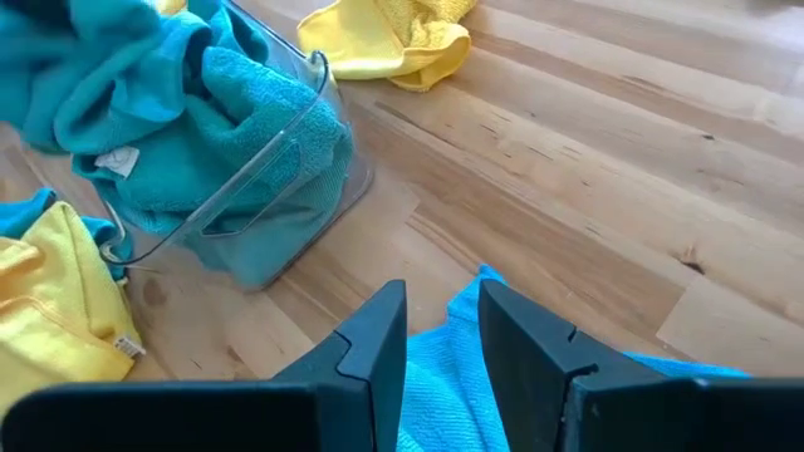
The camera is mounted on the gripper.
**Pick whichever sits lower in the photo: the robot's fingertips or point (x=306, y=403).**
point (x=306, y=403)

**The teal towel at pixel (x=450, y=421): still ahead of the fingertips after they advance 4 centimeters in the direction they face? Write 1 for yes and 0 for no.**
1

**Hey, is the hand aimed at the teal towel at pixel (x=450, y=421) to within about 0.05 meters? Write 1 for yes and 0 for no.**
0

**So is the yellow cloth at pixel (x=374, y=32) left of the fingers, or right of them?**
left

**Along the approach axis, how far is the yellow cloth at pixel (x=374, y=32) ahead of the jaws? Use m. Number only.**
0.314

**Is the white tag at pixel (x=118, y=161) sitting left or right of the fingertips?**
left

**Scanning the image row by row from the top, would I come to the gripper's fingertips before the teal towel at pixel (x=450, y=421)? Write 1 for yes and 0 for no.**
1

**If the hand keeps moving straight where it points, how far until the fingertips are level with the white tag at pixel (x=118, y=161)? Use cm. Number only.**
15.2

